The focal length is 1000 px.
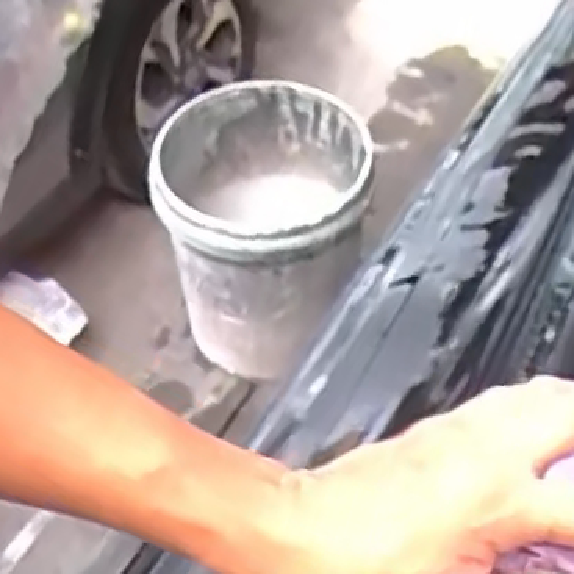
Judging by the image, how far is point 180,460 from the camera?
15.23 inches

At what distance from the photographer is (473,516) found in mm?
351

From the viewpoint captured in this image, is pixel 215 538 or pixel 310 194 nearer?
pixel 215 538

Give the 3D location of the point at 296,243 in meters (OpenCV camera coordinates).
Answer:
(0.012, -0.056, 1.284)

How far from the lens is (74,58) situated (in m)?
1.936

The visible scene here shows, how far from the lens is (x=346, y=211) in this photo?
4.159 feet

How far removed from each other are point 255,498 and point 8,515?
159.2cm

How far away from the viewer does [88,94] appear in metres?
2.070

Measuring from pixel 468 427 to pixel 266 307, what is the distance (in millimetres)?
1052

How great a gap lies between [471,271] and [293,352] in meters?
0.909

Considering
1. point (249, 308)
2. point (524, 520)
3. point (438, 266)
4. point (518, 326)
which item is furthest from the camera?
point (249, 308)

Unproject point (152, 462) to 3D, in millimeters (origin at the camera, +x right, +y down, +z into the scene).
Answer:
(-50, 65, 378)

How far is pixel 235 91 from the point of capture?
146.6cm

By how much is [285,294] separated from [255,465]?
3.393ft

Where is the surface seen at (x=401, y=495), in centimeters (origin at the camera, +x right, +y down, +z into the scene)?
(4.2, 7.7, 37.1)

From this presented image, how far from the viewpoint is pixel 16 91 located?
1.784 metres

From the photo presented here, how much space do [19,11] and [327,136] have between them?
1.815 ft

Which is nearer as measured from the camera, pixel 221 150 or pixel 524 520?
pixel 524 520

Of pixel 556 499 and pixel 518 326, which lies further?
pixel 518 326

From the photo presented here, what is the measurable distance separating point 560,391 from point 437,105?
2310 millimetres

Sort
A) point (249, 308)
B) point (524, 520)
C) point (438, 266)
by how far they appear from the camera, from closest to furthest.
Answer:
point (524, 520), point (438, 266), point (249, 308)

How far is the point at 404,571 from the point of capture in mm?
354

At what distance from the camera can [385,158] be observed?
96.88 inches
